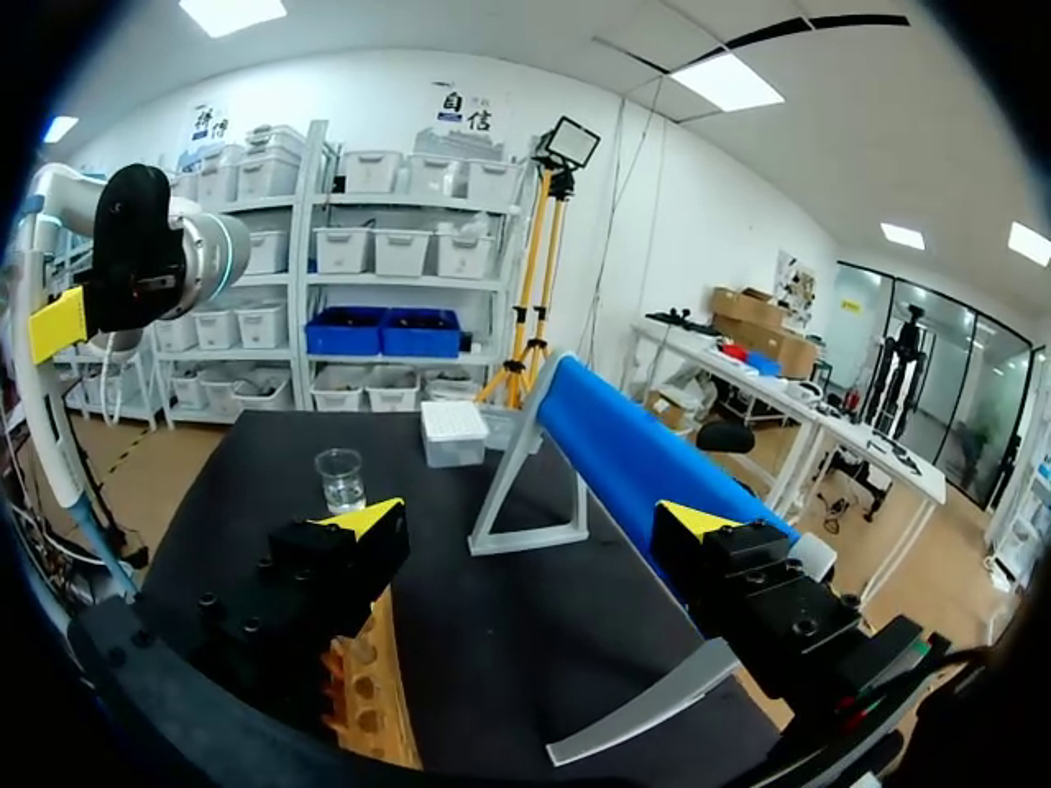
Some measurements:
Question: Can you tell whether the white box at (455,430) is broader than 20 centimeters? Answer yes or no.
Answer: no

Question: distance camera the white box at (455,430)
I need it in centimeters.
Answer: 57 centimeters

